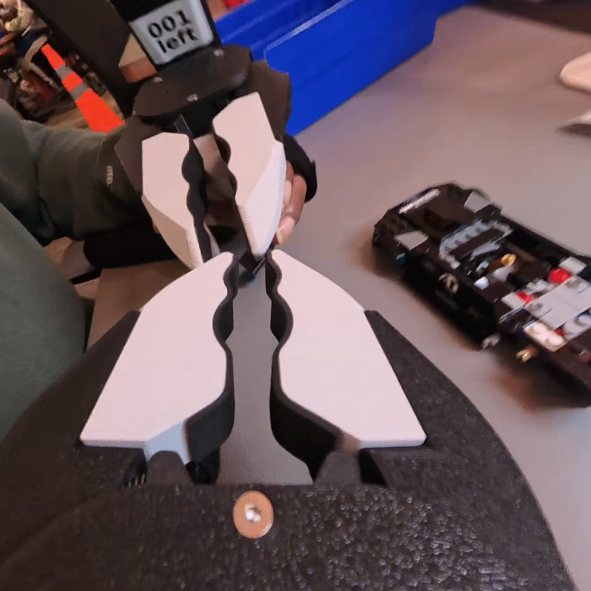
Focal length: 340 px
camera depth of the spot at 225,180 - 7.8 inches.
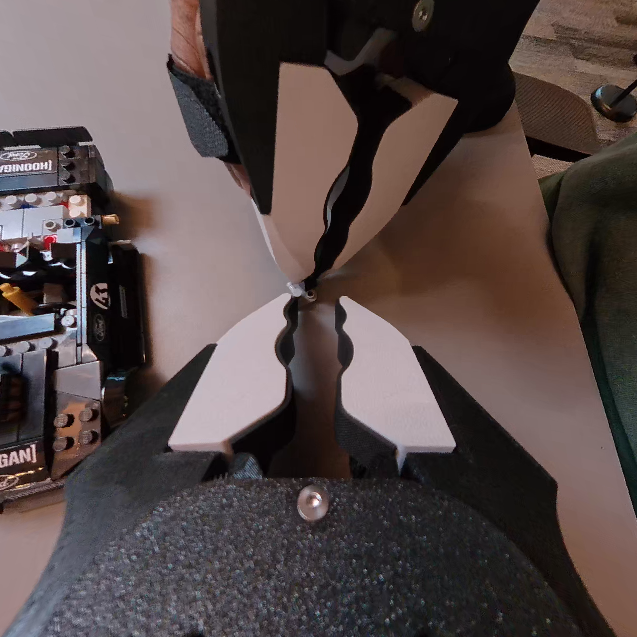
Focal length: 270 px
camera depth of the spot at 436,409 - 2.8 inches.
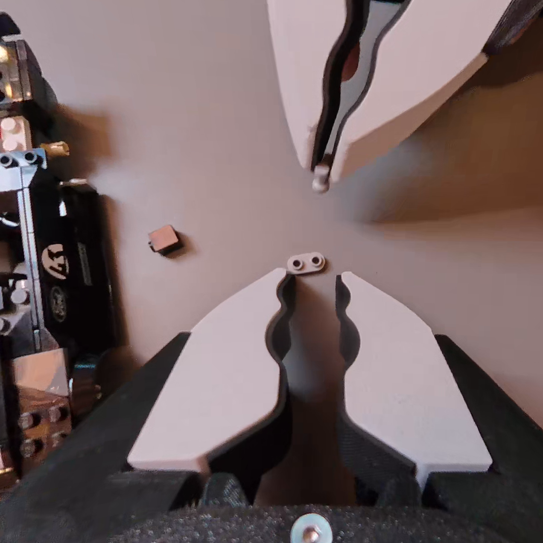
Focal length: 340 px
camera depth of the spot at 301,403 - 5.4 inches.
